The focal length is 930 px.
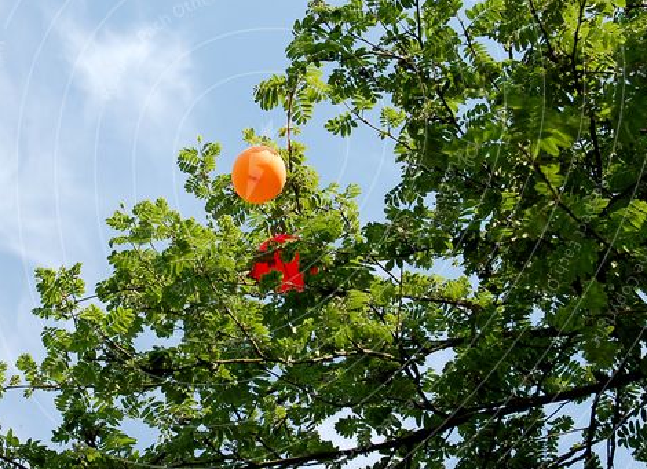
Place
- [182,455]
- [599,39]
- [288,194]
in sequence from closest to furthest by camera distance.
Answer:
[599,39]
[182,455]
[288,194]

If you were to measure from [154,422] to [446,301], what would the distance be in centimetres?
318

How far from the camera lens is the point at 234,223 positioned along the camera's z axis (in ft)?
39.8

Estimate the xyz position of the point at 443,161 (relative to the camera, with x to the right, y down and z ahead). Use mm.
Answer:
(998, -609, 7791)

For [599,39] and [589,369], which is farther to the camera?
[589,369]

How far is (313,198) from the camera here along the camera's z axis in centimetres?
1070

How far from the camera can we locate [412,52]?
8187 millimetres

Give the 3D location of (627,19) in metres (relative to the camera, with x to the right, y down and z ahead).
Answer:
(2.78, -1.98, 8.67)

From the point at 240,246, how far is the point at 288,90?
2425 millimetres

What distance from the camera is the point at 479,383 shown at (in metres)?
8.23

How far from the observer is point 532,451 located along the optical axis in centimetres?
901

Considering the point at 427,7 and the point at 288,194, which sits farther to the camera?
the point at 288,194

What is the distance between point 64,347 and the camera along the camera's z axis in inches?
366

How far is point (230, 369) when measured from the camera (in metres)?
9.07

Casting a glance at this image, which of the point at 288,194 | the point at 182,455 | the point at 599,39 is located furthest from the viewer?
the point at 288,194

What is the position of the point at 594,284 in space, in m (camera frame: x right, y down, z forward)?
(1.80, 0.33, 6.35)

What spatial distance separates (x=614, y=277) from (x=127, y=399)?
480 centimetres

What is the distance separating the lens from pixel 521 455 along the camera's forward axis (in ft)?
29.5

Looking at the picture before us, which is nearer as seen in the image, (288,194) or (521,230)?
(521,230)

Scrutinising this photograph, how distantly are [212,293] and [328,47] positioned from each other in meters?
2.47

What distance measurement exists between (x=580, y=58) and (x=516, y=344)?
2.51 m

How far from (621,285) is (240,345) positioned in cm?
350

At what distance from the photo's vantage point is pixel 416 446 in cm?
830
